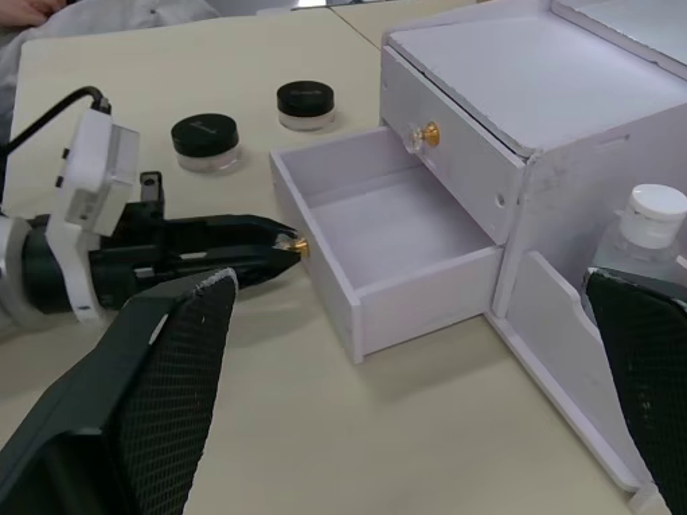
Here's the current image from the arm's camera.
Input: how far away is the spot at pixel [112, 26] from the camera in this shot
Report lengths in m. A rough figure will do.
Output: From where the picture was taken, the spot at pixel [112, 26] is about 0.88 meters away.
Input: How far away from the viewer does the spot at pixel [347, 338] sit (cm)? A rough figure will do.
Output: The spot at pixel [347, 338] has a depth from the camera of 28 centimeters.
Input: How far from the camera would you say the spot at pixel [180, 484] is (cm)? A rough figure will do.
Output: The spot at pixel [180, 484] appears at a camera distance of 8 centimeters.
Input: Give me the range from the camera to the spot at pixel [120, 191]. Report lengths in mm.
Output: The spot at pixel [120, 191] has a depth from the camera of 242 millimeters.
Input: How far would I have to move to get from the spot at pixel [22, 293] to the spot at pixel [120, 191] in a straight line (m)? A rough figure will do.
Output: Straight-line distance, the spot at pixel [22, 293] to the spot at pixel [120, 191]: 0.08 meters.
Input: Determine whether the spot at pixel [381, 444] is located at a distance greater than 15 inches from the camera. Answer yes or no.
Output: No.
